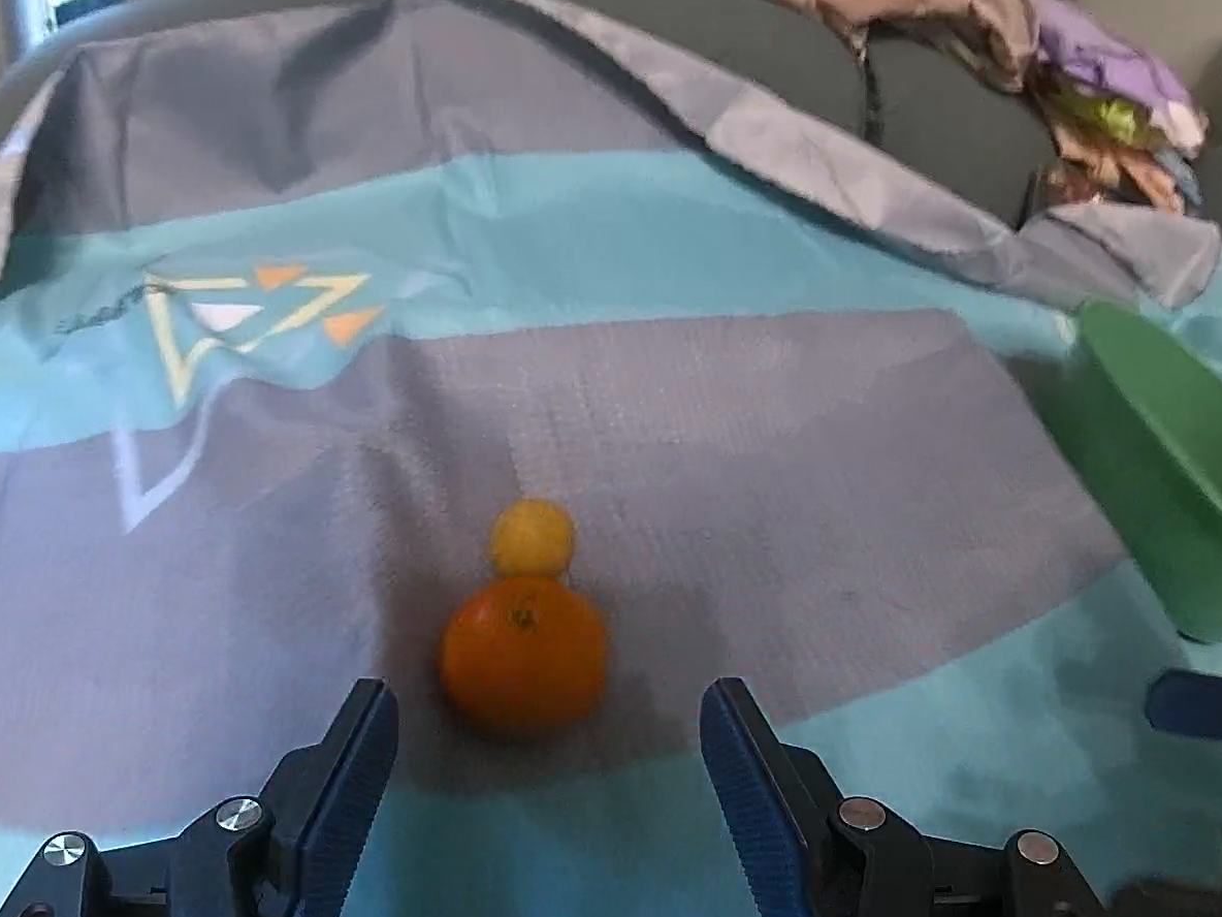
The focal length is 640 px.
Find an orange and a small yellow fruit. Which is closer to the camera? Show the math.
Orange: pixel (522, 660), depth ≈ 14.7 cm
Small yellow fruit: pixel (533, 536), depth ≈ 18.5 cm
Compare the depths: 14.7 < 18.5
Answer: orange
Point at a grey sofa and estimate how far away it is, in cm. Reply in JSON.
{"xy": [949, 97], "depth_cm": 42.0}
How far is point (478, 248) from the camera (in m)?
0.337
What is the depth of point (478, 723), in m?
0.152
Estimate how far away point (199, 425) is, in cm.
22.0
